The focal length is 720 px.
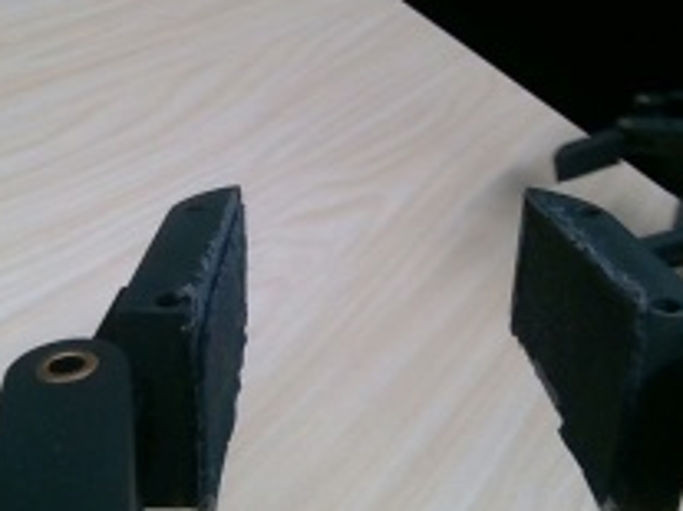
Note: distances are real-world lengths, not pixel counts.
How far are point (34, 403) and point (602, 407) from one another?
0.189 feet

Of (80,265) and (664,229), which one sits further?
(664,229)

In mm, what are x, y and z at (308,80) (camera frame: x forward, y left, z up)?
(461, 22, 114)

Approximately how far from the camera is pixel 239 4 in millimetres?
488

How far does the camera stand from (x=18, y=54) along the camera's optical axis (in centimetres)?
37.6

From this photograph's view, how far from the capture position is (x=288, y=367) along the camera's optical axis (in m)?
0.315

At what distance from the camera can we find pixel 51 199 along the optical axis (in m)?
0.324

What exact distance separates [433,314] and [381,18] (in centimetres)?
28.1

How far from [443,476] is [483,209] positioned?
181 millimetres

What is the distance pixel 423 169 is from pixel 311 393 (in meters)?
0.184

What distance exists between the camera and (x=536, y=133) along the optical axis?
517mm

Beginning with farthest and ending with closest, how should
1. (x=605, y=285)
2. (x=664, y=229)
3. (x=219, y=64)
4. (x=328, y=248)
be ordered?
(x=664, y=229) > (x=219, y=64) > (x=328, y=248) > (x=605, y=285)

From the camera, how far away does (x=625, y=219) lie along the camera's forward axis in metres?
0.485

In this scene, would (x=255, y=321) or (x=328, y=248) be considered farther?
(x=328, y=248)

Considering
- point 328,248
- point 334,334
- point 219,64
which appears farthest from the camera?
point 219,64

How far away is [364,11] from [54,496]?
532 mm

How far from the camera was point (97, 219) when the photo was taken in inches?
12.92

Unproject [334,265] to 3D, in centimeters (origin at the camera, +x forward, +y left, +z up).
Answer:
(36.4, 0.4, -0.5)

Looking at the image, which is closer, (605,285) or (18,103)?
(605,285)

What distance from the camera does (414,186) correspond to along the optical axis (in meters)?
0.429

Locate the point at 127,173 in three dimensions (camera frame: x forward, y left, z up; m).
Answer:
(0.352, 0.107, 0.041)

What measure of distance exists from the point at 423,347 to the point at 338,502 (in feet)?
0.305

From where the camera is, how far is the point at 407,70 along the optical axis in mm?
511
